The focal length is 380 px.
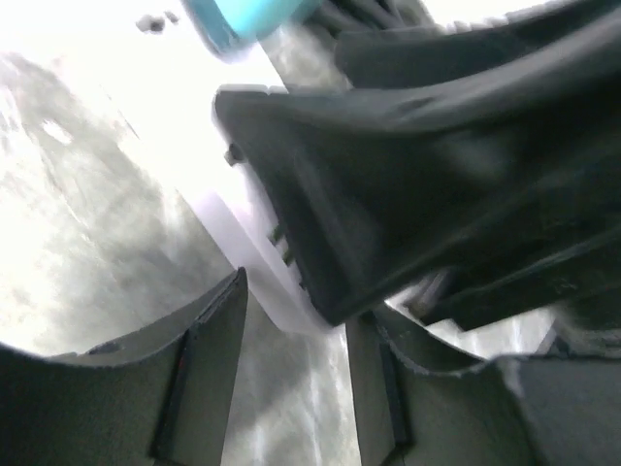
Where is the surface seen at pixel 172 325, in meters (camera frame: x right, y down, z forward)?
(-0.033, 0.021, 0.090)

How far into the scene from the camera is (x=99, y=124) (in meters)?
0.137

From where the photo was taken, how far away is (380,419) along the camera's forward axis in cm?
7.1

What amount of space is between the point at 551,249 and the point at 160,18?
125mm

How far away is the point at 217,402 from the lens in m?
0.105

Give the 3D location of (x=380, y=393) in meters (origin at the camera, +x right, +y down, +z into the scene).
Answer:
(0.014, 0.030, 0.072)

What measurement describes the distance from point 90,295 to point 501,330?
25.2 centimetres

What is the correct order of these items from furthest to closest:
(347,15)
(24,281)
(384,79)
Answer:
(347,15) > (384,79) > (24,281)

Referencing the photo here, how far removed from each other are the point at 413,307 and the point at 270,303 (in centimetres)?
6.8

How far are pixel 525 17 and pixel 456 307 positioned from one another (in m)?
0.087

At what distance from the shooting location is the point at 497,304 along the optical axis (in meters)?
0.090

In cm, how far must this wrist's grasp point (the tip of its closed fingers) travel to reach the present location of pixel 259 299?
2.2

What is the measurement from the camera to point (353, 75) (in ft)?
0.517

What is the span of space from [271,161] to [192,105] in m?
0.034

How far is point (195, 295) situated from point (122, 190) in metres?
0.048

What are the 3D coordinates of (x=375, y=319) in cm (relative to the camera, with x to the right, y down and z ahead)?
(1.7, 2.1, 9.6)

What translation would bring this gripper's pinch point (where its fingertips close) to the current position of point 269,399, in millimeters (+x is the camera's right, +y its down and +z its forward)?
(-11, 53, 13)

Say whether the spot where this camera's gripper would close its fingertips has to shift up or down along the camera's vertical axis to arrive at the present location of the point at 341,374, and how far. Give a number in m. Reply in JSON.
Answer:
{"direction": "down", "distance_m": 0.050}

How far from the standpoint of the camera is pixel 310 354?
0.577 ft

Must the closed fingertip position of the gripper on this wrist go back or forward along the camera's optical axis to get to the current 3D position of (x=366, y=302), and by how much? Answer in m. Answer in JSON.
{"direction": "back", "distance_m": 0.052}

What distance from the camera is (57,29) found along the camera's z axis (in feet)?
0.435

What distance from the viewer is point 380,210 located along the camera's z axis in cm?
9.0

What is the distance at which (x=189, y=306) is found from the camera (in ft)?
0.347

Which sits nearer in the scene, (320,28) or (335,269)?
(335,269)

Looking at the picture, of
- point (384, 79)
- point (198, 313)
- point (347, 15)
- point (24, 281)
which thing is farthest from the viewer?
point (347, 15)

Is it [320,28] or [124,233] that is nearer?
[124,233]

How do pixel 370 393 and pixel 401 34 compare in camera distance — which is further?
pixel 401 34
